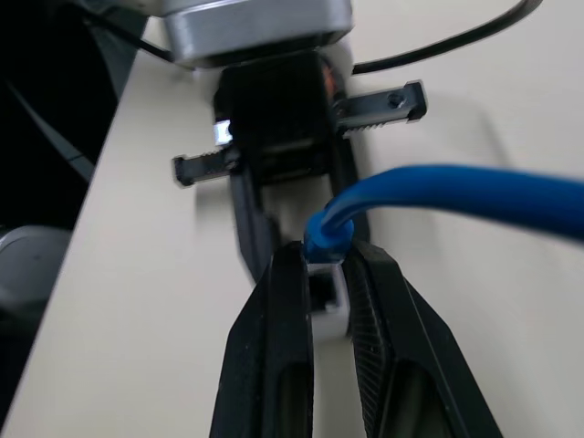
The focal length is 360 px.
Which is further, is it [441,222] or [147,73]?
[147,73]

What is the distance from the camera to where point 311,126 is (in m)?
0.123

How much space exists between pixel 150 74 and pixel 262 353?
228 mm

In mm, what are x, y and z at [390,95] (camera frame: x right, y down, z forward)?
(39, -48, 139)

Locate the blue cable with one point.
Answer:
(474, 196)

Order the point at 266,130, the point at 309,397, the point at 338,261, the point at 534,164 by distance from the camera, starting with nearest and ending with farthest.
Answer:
the point at 309,397, the point at 338,261, the point at 266,130, the point at 534,164

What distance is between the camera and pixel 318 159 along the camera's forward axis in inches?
5.79

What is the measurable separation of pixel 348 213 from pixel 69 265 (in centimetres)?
16.7

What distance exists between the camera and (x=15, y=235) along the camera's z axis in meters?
0.320

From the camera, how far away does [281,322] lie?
6.5cm

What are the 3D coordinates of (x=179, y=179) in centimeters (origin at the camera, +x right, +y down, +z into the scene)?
(-4.8, -1.8, 15.7)

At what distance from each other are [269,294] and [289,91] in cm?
7.6

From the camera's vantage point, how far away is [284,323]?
6.5 centimetres

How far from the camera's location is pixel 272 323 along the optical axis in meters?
0.065

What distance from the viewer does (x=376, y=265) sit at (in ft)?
0.246

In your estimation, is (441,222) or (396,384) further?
(441,222)

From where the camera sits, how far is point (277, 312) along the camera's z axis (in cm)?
6.7
